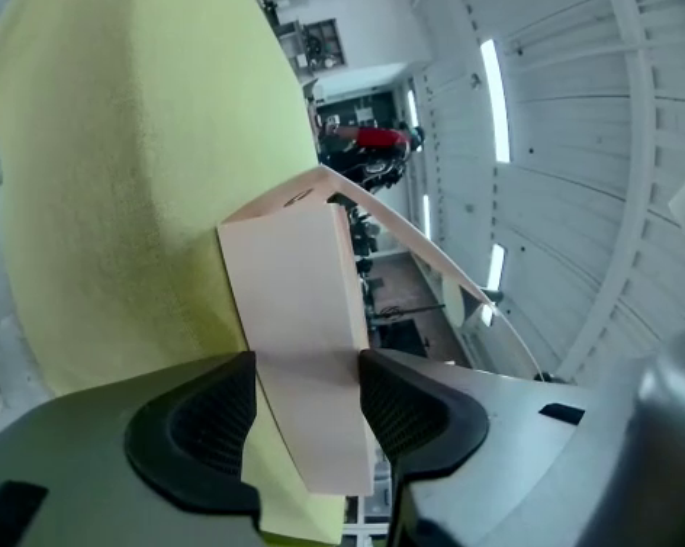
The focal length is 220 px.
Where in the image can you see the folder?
(301,309)

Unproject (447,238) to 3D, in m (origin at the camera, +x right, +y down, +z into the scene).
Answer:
(2.396, -0.746, 4.838)

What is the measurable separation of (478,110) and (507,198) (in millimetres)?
1289

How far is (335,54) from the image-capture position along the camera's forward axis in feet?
8.592

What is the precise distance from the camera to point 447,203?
14.596ft

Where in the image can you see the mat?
[124,121]

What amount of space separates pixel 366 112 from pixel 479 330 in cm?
559.3

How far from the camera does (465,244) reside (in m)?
4.066

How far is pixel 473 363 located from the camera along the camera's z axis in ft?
12.565

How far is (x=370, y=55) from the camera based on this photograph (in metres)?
2.710

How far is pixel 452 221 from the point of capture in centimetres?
441.7

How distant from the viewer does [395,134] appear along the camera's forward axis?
1.514 meters

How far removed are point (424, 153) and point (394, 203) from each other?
1.461 meters

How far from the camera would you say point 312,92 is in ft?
9.800

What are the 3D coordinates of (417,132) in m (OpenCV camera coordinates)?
(0.680, -1.184, 1.661)

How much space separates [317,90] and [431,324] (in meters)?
5.125
